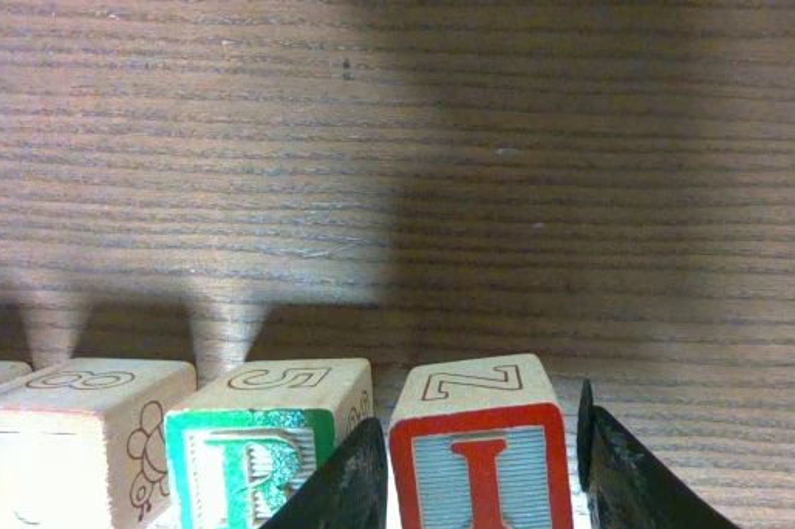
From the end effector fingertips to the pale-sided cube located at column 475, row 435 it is 0.012 metres.
